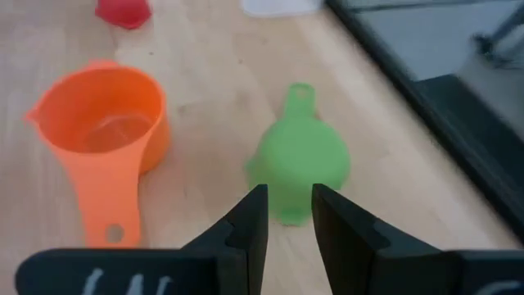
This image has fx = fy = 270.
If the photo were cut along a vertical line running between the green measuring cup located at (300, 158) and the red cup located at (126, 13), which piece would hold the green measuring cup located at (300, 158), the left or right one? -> Right
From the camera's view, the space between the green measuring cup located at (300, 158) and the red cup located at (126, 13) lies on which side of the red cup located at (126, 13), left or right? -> Right
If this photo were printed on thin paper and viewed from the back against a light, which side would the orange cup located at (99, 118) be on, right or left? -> Right
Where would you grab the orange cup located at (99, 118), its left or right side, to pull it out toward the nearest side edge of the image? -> Left
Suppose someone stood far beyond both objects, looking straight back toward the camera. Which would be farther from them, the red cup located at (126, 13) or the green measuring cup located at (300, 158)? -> The green measuring cup
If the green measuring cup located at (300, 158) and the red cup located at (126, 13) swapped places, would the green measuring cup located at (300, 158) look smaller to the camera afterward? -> Yes
